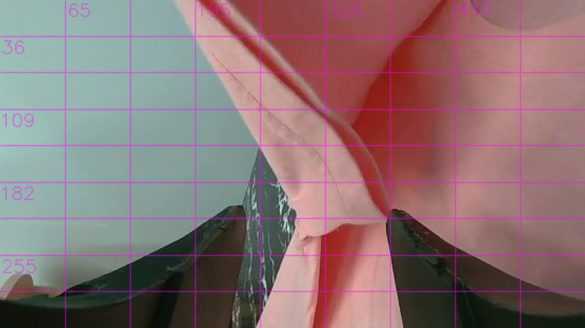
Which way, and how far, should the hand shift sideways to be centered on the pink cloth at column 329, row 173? right 0.2 in
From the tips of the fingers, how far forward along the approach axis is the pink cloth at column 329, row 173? approx. 1.2 in
